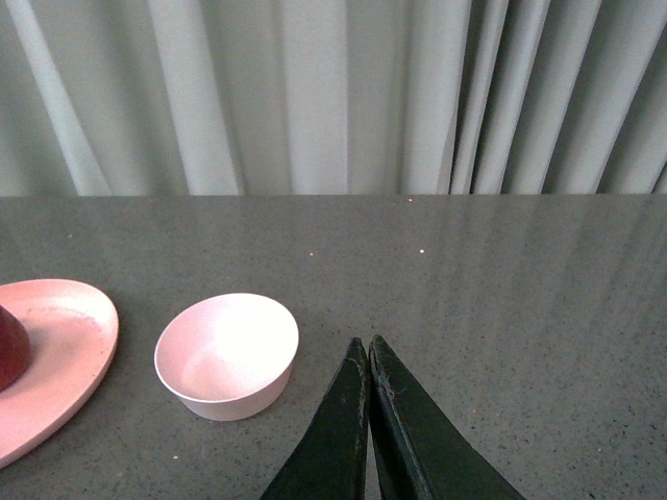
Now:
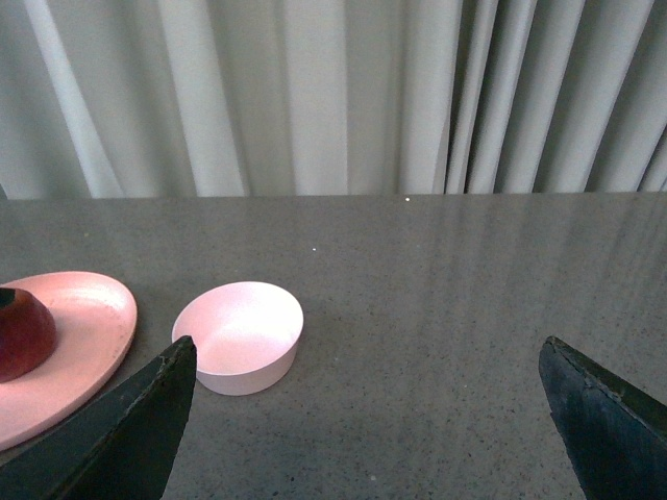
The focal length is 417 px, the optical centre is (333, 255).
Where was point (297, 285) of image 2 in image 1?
[293, 294]
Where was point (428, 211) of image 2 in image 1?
[432, 213]
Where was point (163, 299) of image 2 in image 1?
[149, 309]
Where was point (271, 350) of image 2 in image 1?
[262, 372]
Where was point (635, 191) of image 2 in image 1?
[649, 192]
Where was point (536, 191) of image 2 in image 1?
[545, 191]
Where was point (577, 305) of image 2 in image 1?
[593, 319]
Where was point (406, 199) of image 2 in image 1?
[409, 200]
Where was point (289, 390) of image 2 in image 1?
[282, 414]
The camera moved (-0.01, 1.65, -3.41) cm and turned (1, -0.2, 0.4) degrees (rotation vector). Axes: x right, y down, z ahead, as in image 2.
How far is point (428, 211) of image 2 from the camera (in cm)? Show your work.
Same point in image 1: (432, 213)
Lens distortion: small
Corrected for the turn = (432, 213) rotated by (-1, 0.2, -0.4) degrees = (433, 220)
Parallax in y = 220 - 211 = 9 px, too small to triangulate
Estimated depth ≈ 68.6 cm
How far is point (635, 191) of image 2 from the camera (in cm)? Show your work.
Same point in image 1: (649, 192)
Lens distortion: small
Corrected for the turn = (649, 192) rotated by (-1, 0.2, -0.4) degrees = (650, 197)
Parallax in x = 650 - 635 = 15 px
Pixels from centre = 650 - 333 = 317 px
Depth = (focal length × move right - pixels from centre × move ahead) / parallax = (417 × (-0.01) - 317 × (-3.41)) / 15 = (-4.17 - (-1080.97)) / 15 = 1076.8 / 15 = 71.8 cm
